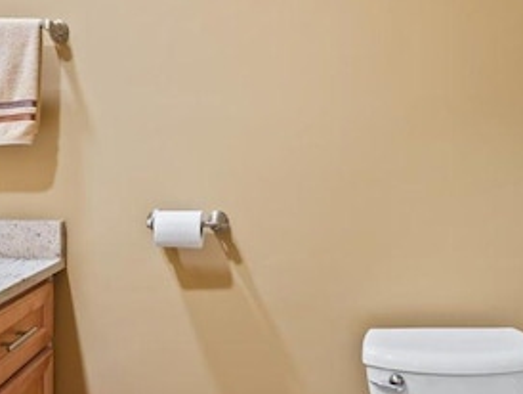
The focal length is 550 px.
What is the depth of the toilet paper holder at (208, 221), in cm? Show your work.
Edges: (146, 220), (229, 221)
Physical size ≈ 22.0 cm
Size in the image = sqrt((229 - 146)^2 + (221 - 220)^2) = 83 px
Distance from the camera = focal length * physical size / size in the image = 550 * 22.0 / 83 = 145.8 cm
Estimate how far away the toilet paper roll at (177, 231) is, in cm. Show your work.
Edges: (151, 230), (203, 230)
Physical size ≈ 13.5 cm
Size in the image = 203 - 151 = 52 px
Distance from the camera = focal length * physical size / size in the image = 550 * 13.5 / 52 = 142.8 cm
